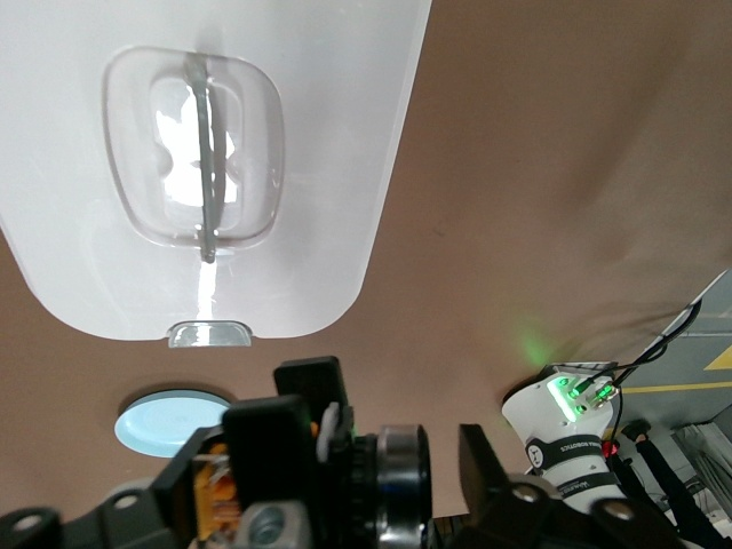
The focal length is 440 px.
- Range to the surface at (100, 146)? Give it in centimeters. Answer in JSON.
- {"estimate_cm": 24.6}
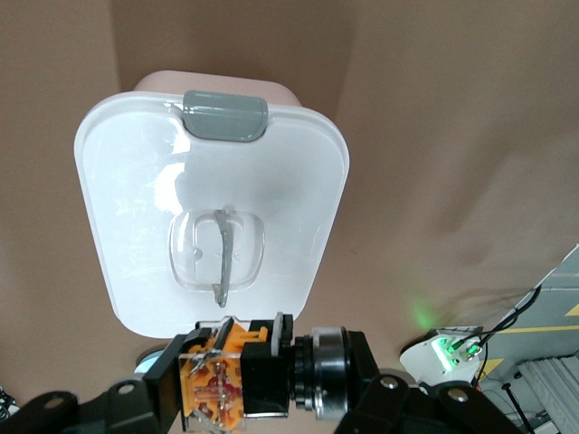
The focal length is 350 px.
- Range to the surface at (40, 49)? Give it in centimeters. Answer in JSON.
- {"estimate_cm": 35.5}
